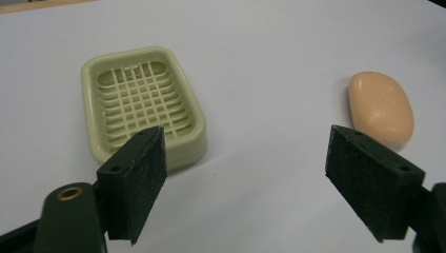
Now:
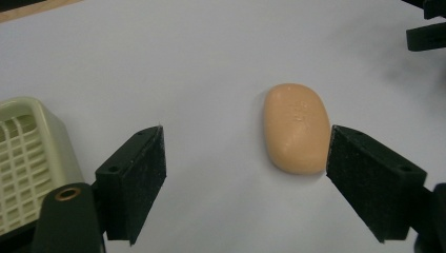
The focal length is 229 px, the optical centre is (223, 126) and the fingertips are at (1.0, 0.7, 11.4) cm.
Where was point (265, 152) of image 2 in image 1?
[350, 122]
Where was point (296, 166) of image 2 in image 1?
[382, 135]
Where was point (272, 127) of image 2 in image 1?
[361, 101]
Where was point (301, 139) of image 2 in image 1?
[387, 114]
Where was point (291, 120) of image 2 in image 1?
[378, 97]
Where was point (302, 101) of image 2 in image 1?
[387, 85]
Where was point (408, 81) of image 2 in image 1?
out of view
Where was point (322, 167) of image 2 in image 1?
[405, 140]
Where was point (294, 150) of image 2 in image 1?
[380, 121]
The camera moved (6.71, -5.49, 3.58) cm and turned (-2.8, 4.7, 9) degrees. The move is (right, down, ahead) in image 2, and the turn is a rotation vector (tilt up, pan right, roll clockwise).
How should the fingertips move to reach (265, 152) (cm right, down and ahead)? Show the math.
Match in image 1: (350, 122)
Lens distortion: small
Corrected for the turn = (350, 122) rotated by (2.8, -4.7, -9) degrees = (324, 94)
Parallax in x = 324 − 265 = 59 px
Pixels from centre = 324 − 223 = 101 px
Depth = (focal length × move right − pixels from centre × move ahead) ÷ parallax = (229 × 6.71 − 101 × 3.58) ÷ 59 = (1536.59 − 361.58) ÷ 59 = 1175.01 ÷ 59 = 19.9 cm
Right of the camera = (x − centre x) × depth ÷ focal length = (265 − 223) × 19.9 ÷ 229 = 3.6 cm
Down from the camera = (y − centre y) × depth ÷ focal length = (152 − 126) × 19.9 ÷ 229 = 2.3 cm
Offset = (right, down, depth) − fingertips = (3.6, 2.3, 19.9) − (1.0, 0.7, 11.4) = (2.6, 1.6, 8.5) cm
Between the fingers? no
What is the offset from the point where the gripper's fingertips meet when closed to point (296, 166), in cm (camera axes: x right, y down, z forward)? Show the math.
Match in image 1: (382, 135)
Lens distortion: small
Corrected for the turn = (382, 135) rotated by (2.8, -4.7, -9) degrees = (355, 101)
Parallax in y = 101 − 166 = -65 px
Pixels from centre = 101 − 126 = -25 px
Depth = (focal length × move down − pixels from centre × move ahead) ÷ parallax = (229 × (-5.49) − (-25) × 3.58) ÷ (-65) = (-1257.21 − (-89.5)) ÷ (-65) = -1167.71 ÷ (-65) = 18.0 cm
Right of the camera = (x − centre x) × depth ÷ focal length = (296 − 223) × 18.0 ÷ 229 = 5.7 cm
Down from the camera = (y − centre y) × depth ÷ focal length = (166 − 126) × 18.0 ÷ 229 = 3.1 cm
Offset = (right, down, depth) − fingertips = (5.7, 3.1, 18.0) − (1.0, 0.7, 11.4) = (4.7, 2.4, 6.6) cm
Between the fingers? no
